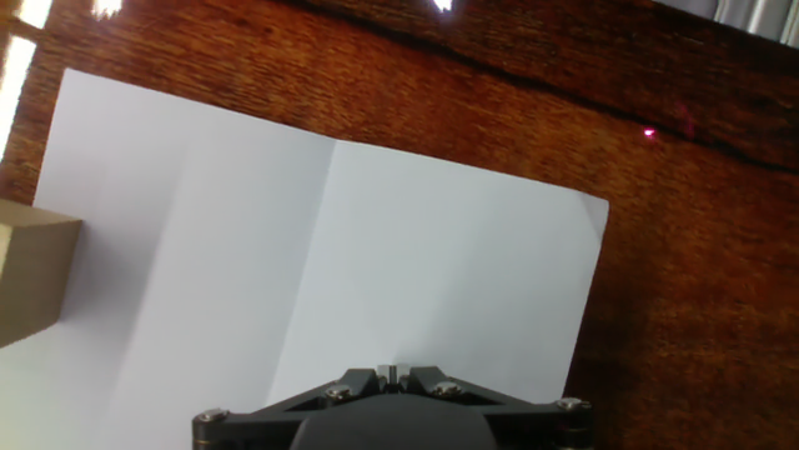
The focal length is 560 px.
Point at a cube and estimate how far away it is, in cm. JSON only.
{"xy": [30, 271], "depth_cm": 27.0}
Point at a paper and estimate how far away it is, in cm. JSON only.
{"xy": [373, 288], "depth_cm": 30.9}
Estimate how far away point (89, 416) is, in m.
0.308
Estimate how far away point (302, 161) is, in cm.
30.6
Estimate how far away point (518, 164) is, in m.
0.308
